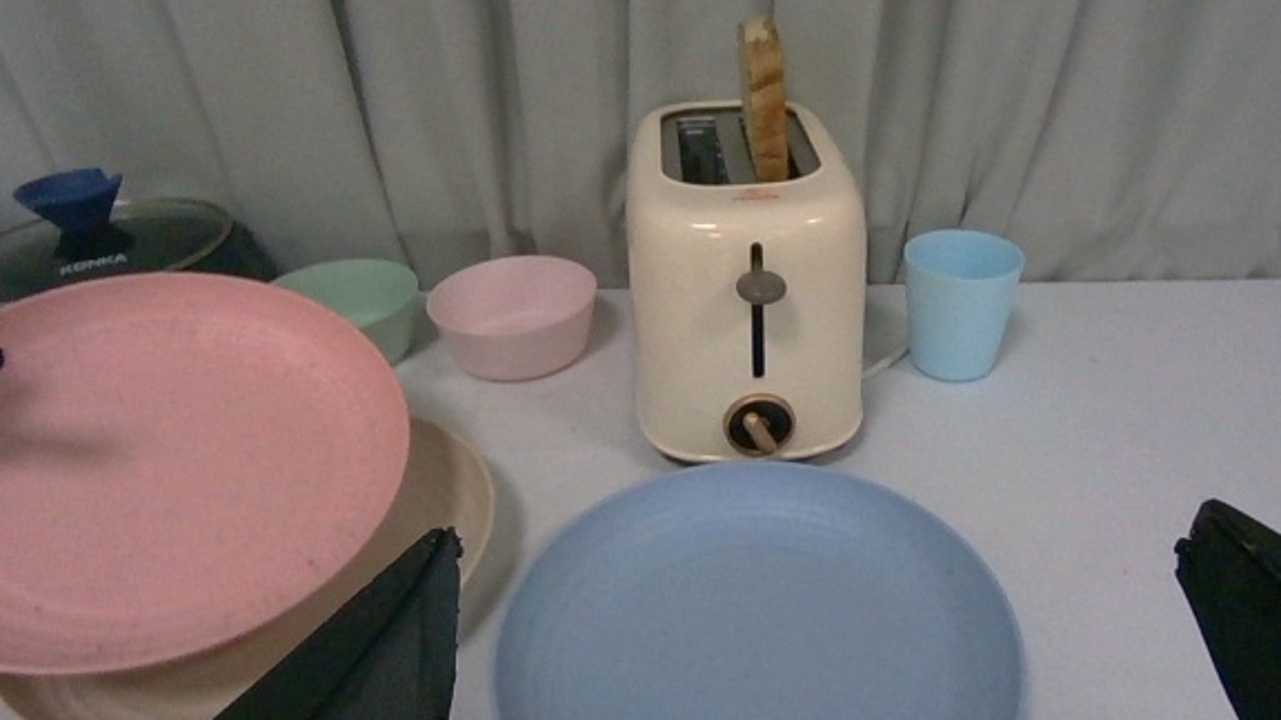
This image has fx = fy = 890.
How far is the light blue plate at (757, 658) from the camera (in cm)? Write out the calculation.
Actual span ≈ 22.3 cm
Edge pixels: (497, 660), (1021, 660)
Apparent span = 1021 - 497 = 524 px
Depth = focal length * actual span / apparent span = 890 * 22.3 / 524 = 37.9 cm
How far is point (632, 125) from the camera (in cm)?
61.6
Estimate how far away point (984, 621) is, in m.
0.396
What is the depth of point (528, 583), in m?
0.414
